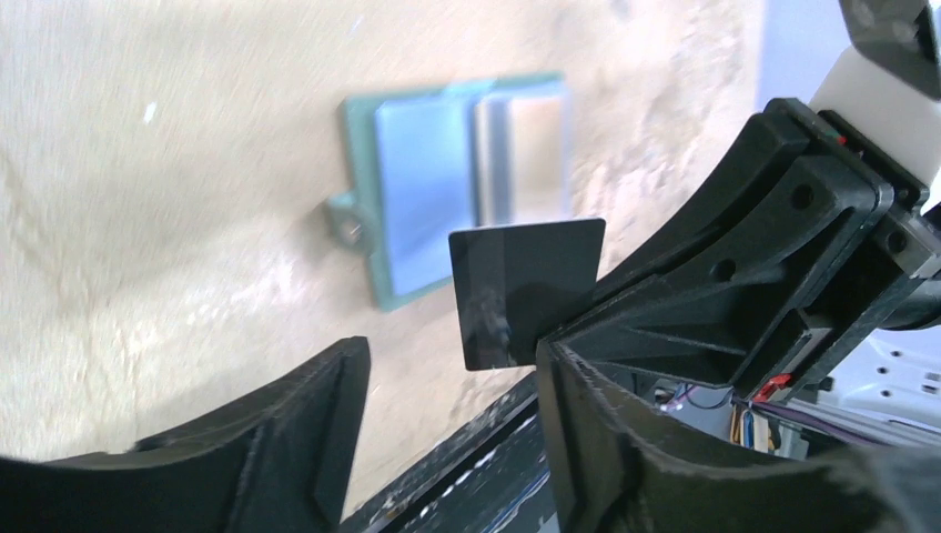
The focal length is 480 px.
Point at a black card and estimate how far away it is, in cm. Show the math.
Location: (524, 267)
Opposite edges: (456, 301), (592, 289)
Size in pixels = √((592 - 456)² + (301 - 289)²) = 137 px
True size ≈ 5.1 cm
Distance from the camera = focal length · true size / size in pixels = 480 · 5.1 / 137 = 17.9 cm
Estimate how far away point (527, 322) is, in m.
0.19
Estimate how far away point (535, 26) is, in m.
0.29
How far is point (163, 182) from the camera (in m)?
0.17
